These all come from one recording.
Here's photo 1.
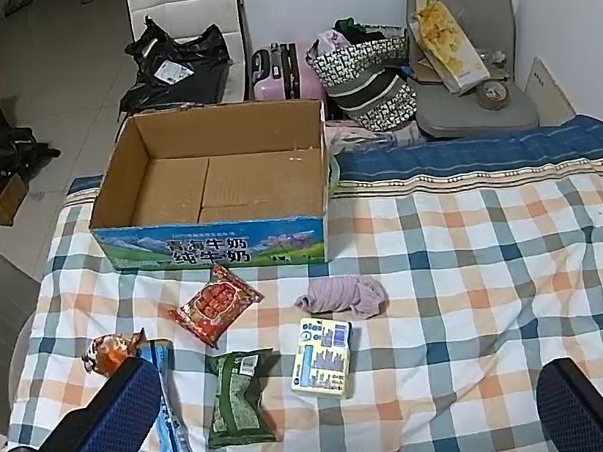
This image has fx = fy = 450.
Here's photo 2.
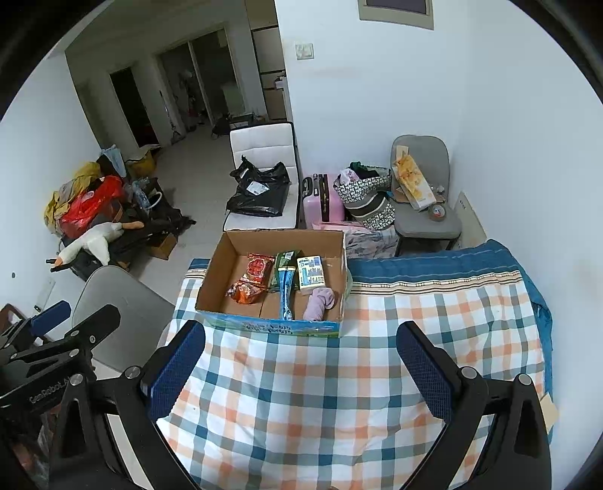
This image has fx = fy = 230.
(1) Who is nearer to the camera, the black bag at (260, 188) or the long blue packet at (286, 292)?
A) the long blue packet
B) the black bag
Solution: A
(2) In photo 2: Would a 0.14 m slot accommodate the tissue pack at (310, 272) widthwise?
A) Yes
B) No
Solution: A
